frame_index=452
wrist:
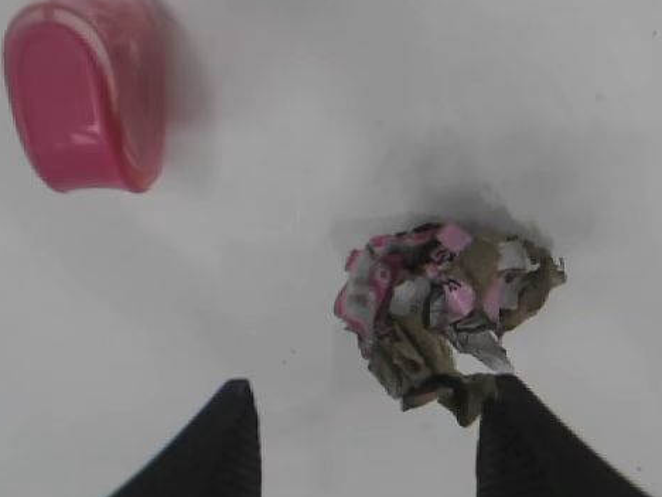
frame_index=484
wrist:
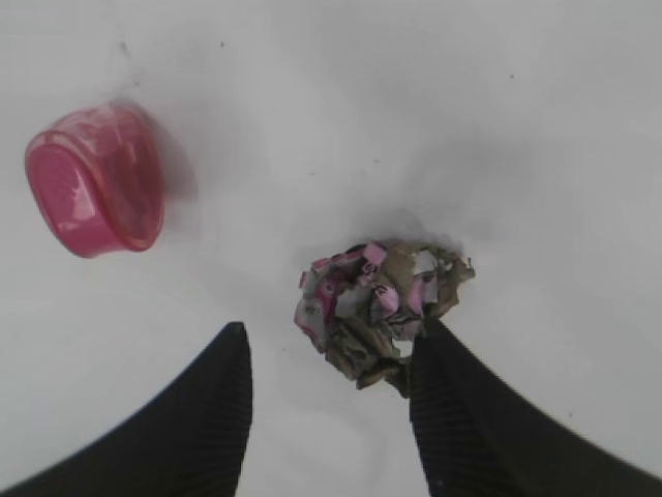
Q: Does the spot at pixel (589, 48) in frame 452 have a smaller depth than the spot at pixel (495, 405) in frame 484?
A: No.
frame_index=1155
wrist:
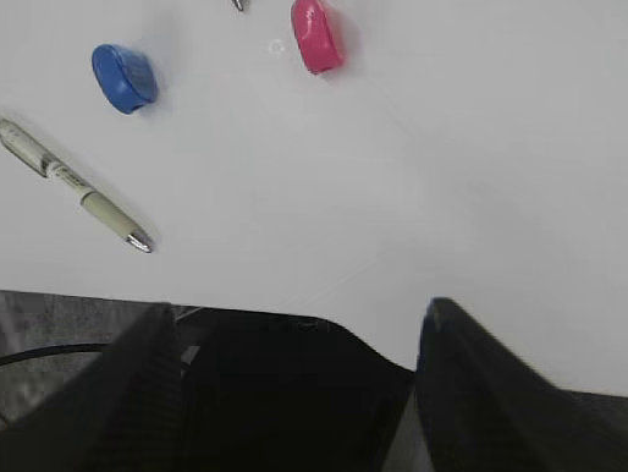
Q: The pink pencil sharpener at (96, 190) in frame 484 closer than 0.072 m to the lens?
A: No.
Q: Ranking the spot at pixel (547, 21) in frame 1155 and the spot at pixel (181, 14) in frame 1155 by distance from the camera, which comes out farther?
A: The spot at pixel (181, 14) in frame 1155.
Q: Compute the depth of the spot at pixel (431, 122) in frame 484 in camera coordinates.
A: Approximately 0.148 m.
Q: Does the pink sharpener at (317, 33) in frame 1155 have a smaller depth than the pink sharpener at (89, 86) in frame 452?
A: No.
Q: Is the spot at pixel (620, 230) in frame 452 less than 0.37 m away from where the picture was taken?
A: Yes.
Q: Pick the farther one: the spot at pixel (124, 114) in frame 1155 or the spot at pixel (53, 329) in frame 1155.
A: The spot at pixel (53, 329) in frame 1155.
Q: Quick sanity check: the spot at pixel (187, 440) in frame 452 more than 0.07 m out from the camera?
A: Yes.
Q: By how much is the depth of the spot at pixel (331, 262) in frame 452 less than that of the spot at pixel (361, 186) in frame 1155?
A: 0.163 m.
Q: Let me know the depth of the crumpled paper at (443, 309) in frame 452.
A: Approximately 0.156 m.
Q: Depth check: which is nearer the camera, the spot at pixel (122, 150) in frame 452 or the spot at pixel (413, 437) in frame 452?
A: The spot at pixel (122, 150) in frame 452.
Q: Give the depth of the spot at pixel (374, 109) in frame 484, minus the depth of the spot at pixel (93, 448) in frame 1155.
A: 0.073 m.
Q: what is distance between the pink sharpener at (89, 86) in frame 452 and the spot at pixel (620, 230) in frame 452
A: Approximately 0.121 m.
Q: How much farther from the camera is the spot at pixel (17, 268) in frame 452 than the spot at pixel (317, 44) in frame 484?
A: 0.032 m.
